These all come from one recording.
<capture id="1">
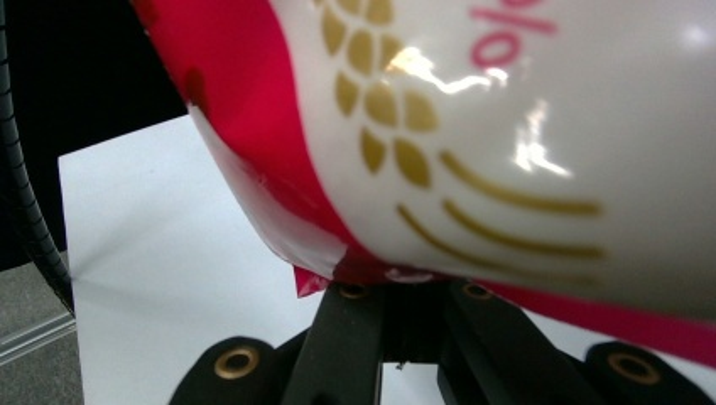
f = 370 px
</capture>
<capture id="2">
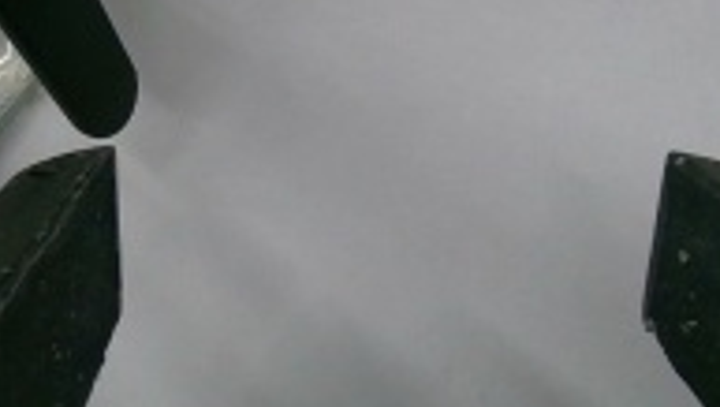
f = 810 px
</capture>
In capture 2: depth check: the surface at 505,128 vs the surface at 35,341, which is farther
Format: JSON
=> {"estimate": "surface at 505,128"}
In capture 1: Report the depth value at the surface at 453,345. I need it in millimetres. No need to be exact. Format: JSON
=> {"estimate_mm": 73}
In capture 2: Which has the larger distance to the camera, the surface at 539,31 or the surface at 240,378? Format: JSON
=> {"estimate": "surface at 539,31"}
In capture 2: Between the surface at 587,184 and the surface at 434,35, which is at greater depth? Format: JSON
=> {"estimate": "surface at 434,35"}
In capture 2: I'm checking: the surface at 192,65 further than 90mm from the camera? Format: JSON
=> {"estimate": true}
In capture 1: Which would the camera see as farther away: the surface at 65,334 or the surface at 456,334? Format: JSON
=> {"estimate": "surface at 65,334"}
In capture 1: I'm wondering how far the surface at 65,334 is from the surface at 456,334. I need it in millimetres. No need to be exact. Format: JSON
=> {"estimate_mm": 1254}
